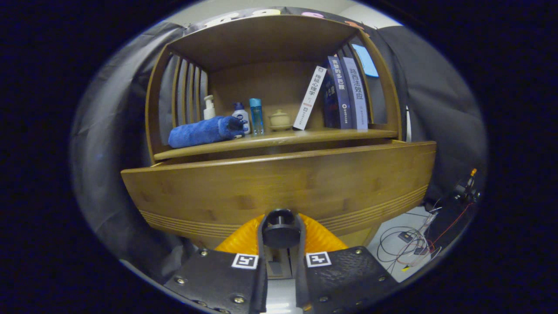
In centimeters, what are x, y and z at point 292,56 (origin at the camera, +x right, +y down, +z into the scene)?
(4.6, -52.6, 44.7)

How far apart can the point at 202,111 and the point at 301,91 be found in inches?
18.39

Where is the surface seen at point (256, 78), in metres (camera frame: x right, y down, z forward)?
(-0.123, -0.478, 0.580)

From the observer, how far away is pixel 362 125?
0.338m

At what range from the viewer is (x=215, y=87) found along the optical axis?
565 millimetres

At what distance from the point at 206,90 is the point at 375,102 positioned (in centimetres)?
94.1

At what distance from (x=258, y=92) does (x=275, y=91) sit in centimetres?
8.0

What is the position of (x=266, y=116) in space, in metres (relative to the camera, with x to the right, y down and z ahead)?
(-0.073, -0.252, 0.640)

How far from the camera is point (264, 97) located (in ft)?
2.015

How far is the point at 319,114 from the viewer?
0.580 meters

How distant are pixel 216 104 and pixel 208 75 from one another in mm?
186

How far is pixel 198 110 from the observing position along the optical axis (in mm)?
442

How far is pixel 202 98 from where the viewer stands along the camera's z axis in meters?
0.463

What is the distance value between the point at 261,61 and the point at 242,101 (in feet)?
0.807

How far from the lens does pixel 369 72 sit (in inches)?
24.24

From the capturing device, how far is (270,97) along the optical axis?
616 millimetres

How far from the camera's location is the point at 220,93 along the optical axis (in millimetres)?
582
